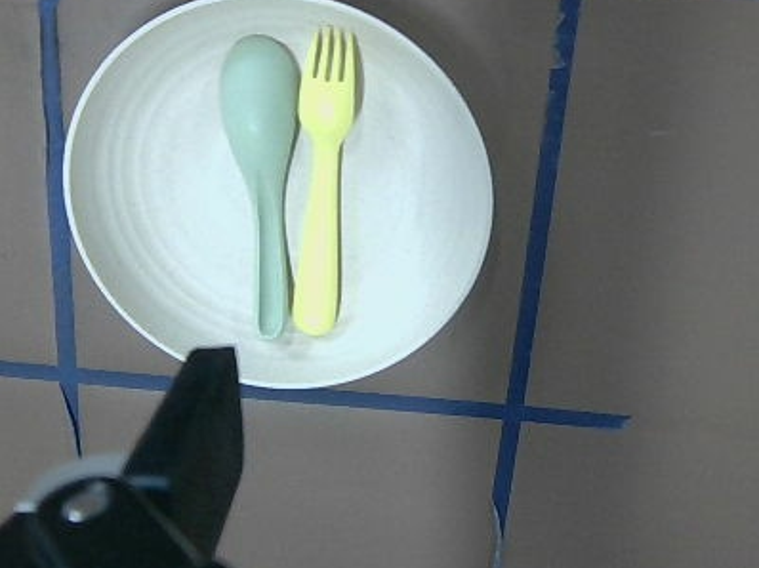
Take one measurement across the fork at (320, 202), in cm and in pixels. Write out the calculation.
Physical span ≈ 15.6 cm
Edge pixels: (309, 334), (337, 26)
Span in the image = √((337 − 309)² + (334 − 26)²) = 309 px
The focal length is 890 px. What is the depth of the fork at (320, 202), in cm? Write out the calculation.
Distance from the camera = focal length × physical span ÷ span in the image = 890 × 15.6 ÷ 309 = 44.9 cm
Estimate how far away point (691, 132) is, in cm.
43.0
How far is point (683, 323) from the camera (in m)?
0.46
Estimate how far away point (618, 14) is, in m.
0.41
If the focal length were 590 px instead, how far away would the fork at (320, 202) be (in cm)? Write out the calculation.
Distance from the camera = focal length × physical span ÷ span in the image = 590 × 15.6 ÷ 309 = 29.8 cm
